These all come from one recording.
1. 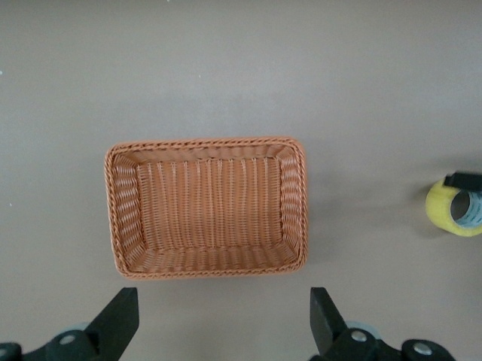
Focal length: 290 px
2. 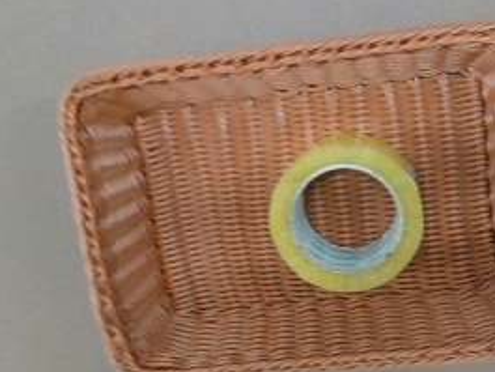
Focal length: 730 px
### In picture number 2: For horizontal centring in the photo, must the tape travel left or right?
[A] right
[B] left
B

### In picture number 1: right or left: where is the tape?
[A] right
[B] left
A

